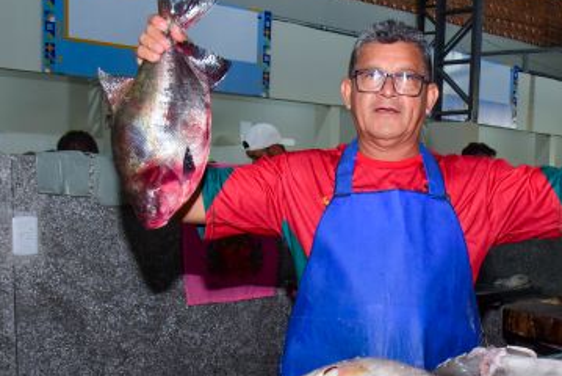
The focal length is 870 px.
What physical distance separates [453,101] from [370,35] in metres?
11.0

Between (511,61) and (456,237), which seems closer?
(456,237)

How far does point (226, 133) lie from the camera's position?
941 cm

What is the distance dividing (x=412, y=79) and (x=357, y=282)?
0.58 metres

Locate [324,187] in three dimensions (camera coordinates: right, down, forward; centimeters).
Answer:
(13, 0, 258)

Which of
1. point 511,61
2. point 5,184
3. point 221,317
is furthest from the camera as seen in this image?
point 511,61

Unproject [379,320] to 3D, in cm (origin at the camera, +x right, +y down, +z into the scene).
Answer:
(28, 37, 241)

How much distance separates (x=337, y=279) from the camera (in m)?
2.45

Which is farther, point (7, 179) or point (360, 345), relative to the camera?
point (7, 179)

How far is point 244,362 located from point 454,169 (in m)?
1.47

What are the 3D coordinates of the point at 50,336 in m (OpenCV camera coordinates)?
(-0.78, 0.51, 3.10)

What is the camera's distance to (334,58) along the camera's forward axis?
406 inches

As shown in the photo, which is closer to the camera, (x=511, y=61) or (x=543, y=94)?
(x=543, y=94)

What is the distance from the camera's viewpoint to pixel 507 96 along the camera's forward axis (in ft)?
41.2

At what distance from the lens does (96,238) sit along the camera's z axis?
322cm

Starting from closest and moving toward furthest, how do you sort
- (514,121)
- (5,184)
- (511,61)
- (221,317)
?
(5,184), (221,317), (514,121), (511,61)

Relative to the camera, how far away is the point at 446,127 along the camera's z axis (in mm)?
11470

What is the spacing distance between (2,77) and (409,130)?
21.3 ft

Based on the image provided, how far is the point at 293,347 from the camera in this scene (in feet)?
8.35

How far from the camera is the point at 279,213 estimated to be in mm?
2603

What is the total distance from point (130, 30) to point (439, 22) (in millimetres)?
6536

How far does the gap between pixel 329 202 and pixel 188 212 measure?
394 mm

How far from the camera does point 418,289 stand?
7.93 ft
